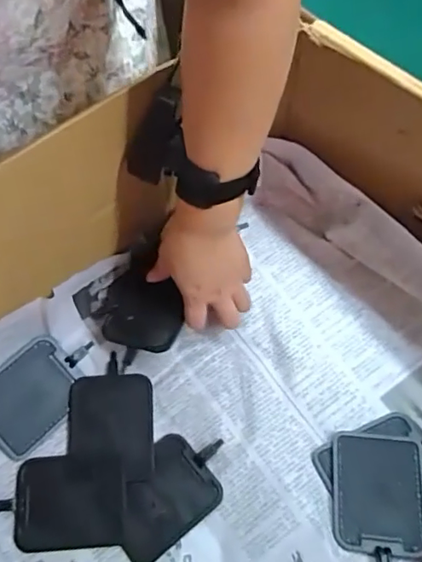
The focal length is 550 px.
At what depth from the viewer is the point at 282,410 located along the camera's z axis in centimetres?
53.3

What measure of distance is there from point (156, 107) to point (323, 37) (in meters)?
0.140

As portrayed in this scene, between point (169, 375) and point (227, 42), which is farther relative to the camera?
point (169, 375)

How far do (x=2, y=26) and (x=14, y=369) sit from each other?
30.7cm

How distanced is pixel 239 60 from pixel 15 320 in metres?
0.303

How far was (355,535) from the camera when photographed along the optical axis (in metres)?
0.475

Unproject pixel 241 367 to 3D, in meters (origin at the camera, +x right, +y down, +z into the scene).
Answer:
(0.030, 0.086, 0.550)

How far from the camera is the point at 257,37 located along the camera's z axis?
32.1 centimetres

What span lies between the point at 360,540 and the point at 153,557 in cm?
17.7

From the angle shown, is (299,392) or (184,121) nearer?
(184,121)

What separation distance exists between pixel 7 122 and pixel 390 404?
1.410 ft

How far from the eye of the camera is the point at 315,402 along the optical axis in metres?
0.537

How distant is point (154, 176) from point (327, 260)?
229mm

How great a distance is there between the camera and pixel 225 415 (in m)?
0.526

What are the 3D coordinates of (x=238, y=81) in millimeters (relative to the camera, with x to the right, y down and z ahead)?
(16, -122, 342)

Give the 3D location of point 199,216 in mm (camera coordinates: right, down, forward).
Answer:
(-10, -51, 433)

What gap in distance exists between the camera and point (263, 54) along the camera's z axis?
33.3 centimetres

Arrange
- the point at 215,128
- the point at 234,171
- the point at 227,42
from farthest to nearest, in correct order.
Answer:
the point at 234,171 → the point at 215,128 → the point at 227,42

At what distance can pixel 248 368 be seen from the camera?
1.800 feet

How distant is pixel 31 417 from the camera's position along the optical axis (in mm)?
518

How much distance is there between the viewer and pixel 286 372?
0.549 metres

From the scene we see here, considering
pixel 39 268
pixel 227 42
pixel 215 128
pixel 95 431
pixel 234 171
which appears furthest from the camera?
pixel 95 431
